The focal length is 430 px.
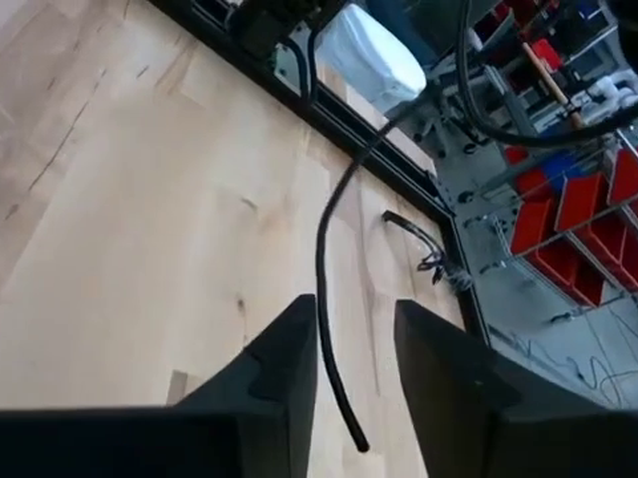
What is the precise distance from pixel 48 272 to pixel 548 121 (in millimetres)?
3650

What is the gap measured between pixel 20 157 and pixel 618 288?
3768mm

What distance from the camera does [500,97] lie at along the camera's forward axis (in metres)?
3.282

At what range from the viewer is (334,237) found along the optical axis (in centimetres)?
41.7

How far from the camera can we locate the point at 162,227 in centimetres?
27.8

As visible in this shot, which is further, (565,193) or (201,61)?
(565,193)

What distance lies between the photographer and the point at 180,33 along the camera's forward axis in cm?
40.1

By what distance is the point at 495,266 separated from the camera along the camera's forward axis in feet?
9.585

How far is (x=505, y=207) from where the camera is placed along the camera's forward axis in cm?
333.2

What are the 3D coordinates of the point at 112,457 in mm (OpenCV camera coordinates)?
(-17, 18, 35)

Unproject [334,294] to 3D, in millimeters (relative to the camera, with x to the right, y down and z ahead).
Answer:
(13, 48, 372)

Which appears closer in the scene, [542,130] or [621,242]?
[621,242]

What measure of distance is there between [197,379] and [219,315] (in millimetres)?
45

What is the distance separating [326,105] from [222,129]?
20.1 cm

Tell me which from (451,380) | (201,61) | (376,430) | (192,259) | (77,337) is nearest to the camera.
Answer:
(451,380)

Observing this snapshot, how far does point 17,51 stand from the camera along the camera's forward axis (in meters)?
0.265

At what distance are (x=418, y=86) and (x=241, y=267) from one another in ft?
5.000

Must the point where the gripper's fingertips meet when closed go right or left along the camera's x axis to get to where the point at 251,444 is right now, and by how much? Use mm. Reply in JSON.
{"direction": "left", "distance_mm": 16}

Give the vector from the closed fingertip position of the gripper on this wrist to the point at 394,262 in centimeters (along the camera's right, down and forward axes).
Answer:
(7.3, 0.7, 36.9)

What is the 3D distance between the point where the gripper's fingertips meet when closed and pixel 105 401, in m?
0.157

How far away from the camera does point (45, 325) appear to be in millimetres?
201

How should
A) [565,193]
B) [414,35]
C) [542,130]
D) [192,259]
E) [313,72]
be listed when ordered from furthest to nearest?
[542,130], [565,193], [414,35], [313,72], [192,259]

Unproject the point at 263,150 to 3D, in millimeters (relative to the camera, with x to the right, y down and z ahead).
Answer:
(-52, -83, 405)

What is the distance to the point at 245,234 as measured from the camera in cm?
33.0

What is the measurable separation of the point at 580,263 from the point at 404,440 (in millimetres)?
3222

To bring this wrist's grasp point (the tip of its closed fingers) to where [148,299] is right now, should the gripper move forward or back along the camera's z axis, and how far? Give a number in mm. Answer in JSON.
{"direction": "forward", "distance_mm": 136}

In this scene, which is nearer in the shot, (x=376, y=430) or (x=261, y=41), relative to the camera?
(x=376, y=430)
